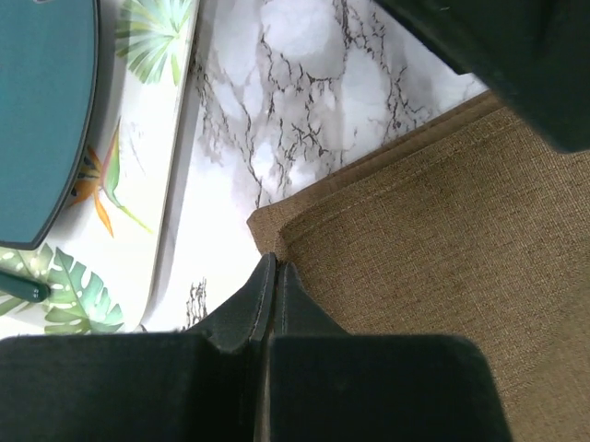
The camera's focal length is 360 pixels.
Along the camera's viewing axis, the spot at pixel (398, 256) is 18.0 cm out.
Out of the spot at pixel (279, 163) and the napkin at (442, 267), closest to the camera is the napkin at (442, 267).
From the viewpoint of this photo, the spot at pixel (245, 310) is 9.2 cm away.
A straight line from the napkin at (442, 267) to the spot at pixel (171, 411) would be 16.6 cm long.
